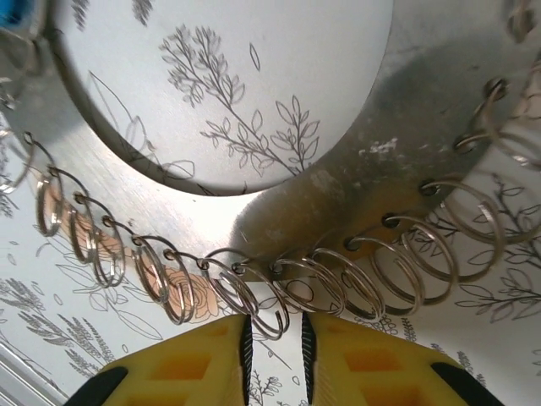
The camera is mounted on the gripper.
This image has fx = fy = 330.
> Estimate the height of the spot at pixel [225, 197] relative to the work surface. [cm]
0.0 cm
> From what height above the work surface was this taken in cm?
8.0 cm
